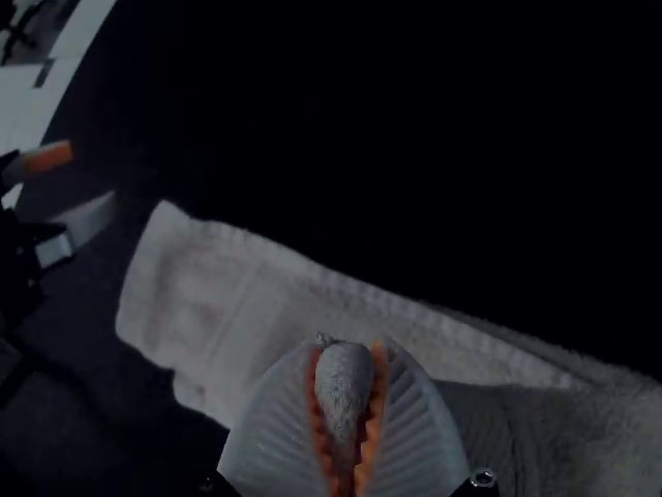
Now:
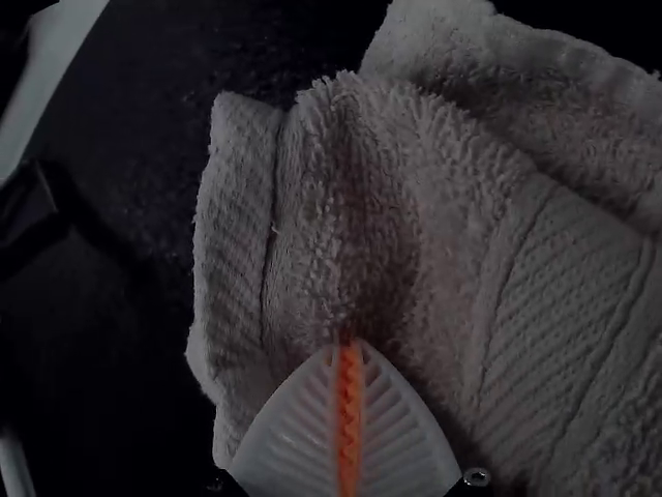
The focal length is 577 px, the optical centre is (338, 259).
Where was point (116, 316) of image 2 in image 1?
[72, 406]
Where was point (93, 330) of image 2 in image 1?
[60, 420]
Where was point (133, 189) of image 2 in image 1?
[65, 335]
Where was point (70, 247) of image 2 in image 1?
[34, 380]
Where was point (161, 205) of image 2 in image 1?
[83, 339]
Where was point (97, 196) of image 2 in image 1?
[43, 345]
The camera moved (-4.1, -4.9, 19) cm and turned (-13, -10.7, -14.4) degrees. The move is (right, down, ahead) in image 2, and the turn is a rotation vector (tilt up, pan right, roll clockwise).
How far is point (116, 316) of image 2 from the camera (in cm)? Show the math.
Match in image 1: (72, 406)
Lens distortion: too large to triangulate
Depth ≈ 24.1 cm
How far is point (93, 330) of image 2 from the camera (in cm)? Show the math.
Match in image 1: (60, 420)
Lens distortion: too large to triangulate
Depth ≈ 25.4 cm
